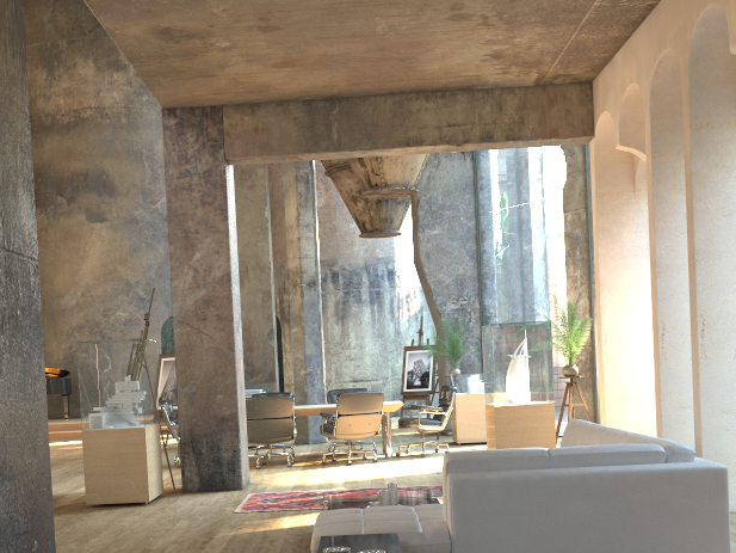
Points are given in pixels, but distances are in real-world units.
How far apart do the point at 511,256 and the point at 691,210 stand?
124 feet

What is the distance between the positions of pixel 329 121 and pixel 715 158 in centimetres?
411

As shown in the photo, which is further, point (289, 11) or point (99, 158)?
point (99, 158)

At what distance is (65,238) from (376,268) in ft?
23.6

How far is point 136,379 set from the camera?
53.5m

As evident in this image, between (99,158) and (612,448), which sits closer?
(612,448)

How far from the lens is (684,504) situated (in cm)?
509

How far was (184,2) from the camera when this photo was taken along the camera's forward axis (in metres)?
7.78

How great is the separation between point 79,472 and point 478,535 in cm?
932

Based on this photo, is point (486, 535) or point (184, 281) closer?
point (486, 535)

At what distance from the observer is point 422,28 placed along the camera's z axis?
872cm

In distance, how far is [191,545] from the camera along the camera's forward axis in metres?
7.06

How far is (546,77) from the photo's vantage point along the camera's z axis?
10441mm

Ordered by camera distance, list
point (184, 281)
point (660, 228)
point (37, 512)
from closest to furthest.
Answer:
1. point (37, 512)
2. point (660, 228)
3. point (184, 281)

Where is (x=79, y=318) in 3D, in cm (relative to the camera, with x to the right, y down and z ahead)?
(-664, 95, 2387)

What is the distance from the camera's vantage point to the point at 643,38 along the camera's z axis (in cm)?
896

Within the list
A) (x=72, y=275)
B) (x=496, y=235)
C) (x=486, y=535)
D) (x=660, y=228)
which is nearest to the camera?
(x=486, y=535)

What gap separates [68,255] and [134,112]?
3.60m

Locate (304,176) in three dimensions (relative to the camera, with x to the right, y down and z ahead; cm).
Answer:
(-101, -156, 1687)

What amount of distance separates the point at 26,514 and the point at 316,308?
13.2m

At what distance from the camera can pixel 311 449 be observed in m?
15.3

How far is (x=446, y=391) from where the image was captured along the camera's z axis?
13.6 meters

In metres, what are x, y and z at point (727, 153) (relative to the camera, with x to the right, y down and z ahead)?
(2.55, -0.85, 7.81)
